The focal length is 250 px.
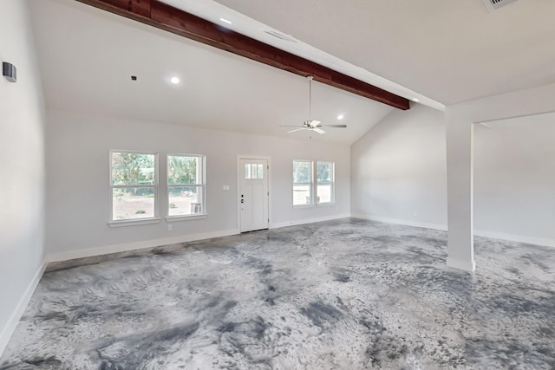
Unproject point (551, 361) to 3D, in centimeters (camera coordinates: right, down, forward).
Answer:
(216, 139, 197)

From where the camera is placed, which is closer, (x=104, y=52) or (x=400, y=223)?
(x=104, y=52)

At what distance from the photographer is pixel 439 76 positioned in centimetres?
288

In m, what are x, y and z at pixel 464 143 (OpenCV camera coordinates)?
(2.85, -0.64, 3.82)

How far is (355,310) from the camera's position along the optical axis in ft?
9.02

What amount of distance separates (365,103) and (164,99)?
499 cm

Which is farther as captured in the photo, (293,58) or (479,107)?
(293,58)

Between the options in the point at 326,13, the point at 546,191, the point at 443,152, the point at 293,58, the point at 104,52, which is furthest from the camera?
the point at 443,152

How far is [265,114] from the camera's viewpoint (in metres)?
6.02

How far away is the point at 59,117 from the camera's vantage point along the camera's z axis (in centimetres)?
441

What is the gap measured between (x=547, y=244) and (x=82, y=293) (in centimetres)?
828

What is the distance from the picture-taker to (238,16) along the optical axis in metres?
2.52

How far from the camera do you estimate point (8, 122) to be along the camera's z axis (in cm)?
228

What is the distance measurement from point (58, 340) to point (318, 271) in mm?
3108

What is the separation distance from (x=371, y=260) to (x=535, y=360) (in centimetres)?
245

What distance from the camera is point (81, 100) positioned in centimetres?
433

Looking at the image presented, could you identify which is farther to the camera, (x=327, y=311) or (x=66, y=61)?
(x=66, y=61)

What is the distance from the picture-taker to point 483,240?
18.5 feet

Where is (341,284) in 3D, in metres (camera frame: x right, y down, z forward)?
(0.87, 1.37, 3.43)

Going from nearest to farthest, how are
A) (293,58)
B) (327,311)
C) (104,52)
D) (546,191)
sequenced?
1. (327,311)
2. (104,52)
3. (293,58)
4. (546,191)

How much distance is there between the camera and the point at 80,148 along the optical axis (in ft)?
15.0

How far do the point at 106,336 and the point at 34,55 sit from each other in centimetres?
357

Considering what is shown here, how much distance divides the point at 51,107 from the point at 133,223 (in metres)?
2.45
